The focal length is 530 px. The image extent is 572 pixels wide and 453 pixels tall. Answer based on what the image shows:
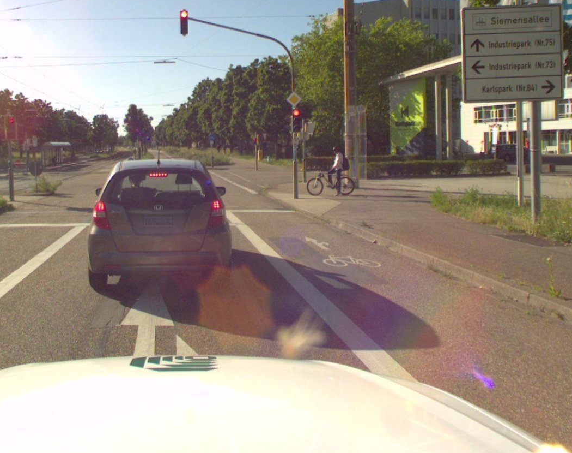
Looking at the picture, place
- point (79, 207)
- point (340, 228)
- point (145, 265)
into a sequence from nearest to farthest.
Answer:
1. point (145, 265)
2. point (340, 228)
3. point (79, 207)

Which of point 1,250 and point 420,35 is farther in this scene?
point 420,35

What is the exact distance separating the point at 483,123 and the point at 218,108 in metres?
38.3

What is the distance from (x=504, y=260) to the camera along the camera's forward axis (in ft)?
26.3

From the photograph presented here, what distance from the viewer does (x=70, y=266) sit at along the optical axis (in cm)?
717

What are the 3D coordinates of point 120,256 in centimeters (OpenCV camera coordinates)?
(-182, 34, 562)

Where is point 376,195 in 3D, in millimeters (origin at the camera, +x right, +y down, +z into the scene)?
(2963, -1143, 19598)

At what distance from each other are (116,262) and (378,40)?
5184cm

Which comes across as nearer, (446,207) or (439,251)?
(439,251)

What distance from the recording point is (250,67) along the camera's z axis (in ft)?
218

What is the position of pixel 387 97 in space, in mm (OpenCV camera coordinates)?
(9867, -13095, 56493)

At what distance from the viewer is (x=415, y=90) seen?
51.8 metres

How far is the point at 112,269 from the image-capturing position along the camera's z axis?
564cm

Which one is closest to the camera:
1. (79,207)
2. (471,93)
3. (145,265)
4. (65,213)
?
(145,265)

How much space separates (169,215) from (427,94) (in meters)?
48.5

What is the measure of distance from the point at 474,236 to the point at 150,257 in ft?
21.2

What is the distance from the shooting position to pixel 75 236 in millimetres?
9929

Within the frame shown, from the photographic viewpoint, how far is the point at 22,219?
12443mm

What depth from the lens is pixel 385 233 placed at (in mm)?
10287

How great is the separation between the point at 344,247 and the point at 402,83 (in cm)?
4672

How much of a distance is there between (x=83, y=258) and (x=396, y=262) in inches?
181

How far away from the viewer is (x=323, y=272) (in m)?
7.33

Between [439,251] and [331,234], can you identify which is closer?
[439,251]
